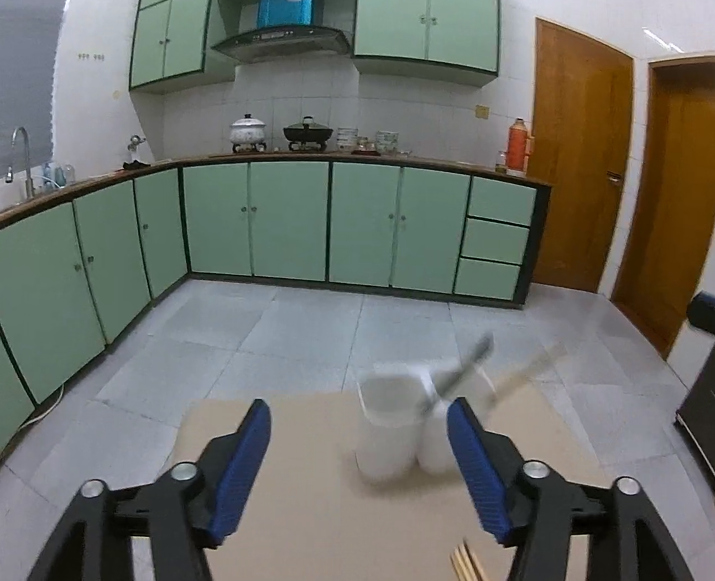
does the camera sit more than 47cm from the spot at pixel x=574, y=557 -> No.
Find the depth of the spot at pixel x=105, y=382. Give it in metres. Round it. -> 1.11m.
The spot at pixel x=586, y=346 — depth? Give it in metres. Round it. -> 1.57m.
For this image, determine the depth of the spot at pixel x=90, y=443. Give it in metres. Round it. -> 0.82m.
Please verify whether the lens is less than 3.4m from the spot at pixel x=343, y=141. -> Yes.
